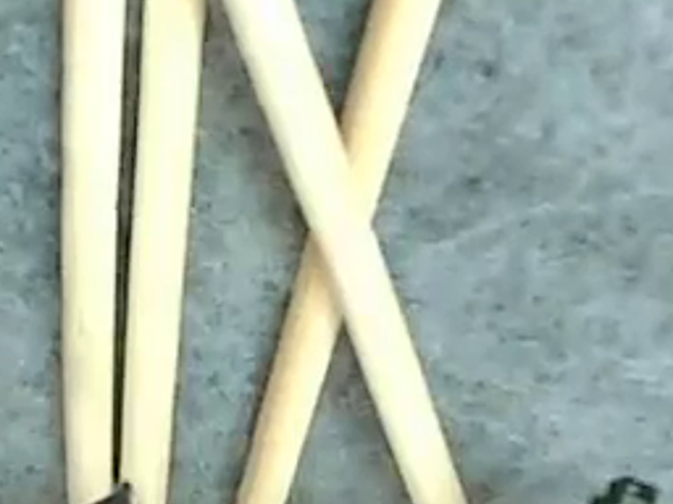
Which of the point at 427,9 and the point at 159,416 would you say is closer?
the point at 427,9

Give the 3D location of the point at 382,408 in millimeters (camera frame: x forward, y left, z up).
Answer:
(132, -5, -17)

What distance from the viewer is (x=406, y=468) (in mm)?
136

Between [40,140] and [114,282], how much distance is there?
0.017m

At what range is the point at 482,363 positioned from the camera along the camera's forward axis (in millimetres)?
133

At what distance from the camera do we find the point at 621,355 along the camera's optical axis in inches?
5.22

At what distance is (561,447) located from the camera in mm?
138

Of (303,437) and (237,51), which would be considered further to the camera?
(303,437)

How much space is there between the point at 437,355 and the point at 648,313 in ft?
0.072

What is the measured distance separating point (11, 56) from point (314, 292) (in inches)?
1.54

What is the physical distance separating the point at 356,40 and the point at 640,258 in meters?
0.037

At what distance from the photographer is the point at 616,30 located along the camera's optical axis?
116mm

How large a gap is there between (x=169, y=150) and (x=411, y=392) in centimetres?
3.7

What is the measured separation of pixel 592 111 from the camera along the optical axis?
0.120 metres

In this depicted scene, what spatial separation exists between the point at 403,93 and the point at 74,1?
0.032m

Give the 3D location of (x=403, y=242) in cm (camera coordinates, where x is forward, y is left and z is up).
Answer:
(12.6, -0.7, 0.1)

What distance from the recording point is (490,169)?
0.401 ft

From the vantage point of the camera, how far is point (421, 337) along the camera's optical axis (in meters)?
0.131

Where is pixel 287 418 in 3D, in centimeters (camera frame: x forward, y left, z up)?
(13.3, 0.5, -1.9)

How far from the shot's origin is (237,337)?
5.16 inches
